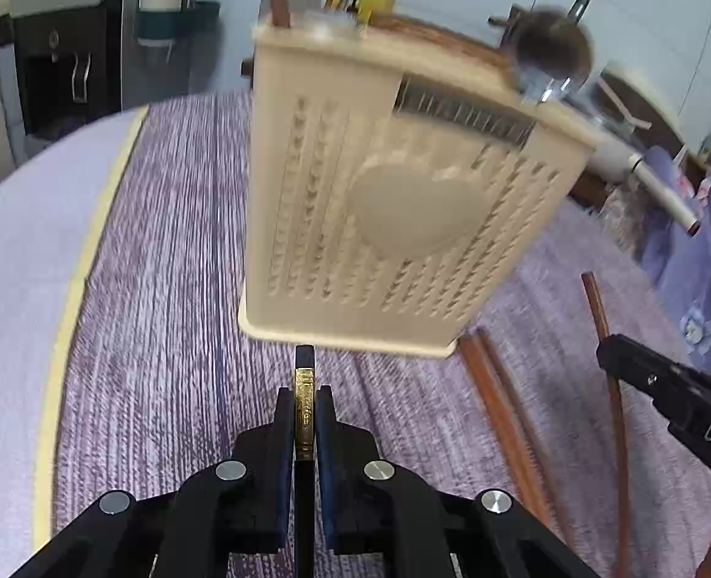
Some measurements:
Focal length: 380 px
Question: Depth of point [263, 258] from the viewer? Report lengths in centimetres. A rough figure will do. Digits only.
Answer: 16

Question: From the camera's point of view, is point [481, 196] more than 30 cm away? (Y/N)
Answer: N

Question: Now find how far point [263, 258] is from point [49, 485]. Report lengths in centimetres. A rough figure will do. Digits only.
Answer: 15

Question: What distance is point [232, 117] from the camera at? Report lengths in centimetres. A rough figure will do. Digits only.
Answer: 39

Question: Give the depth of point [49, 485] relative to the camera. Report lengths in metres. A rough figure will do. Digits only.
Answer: 0.11

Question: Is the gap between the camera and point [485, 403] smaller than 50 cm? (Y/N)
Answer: Y

